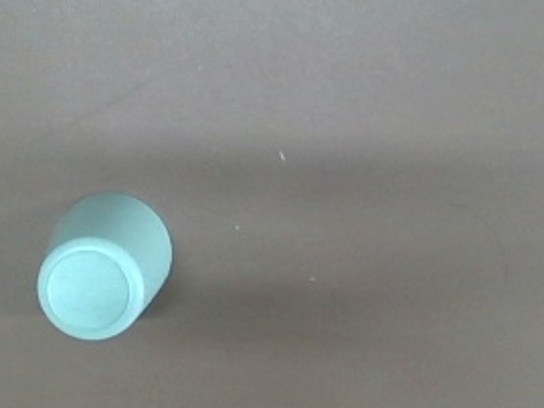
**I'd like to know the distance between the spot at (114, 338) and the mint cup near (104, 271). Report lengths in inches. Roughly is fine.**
They're about 4 in apart.

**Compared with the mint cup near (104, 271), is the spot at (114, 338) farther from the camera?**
Yes.

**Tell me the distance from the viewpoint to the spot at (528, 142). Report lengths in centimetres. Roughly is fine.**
Close to 48 cm.

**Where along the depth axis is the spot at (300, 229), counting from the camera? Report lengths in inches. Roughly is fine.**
That's 19 in.

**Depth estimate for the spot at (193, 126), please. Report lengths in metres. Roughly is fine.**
0.47 m from the camera.

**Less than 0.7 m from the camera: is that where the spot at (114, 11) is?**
Yes.

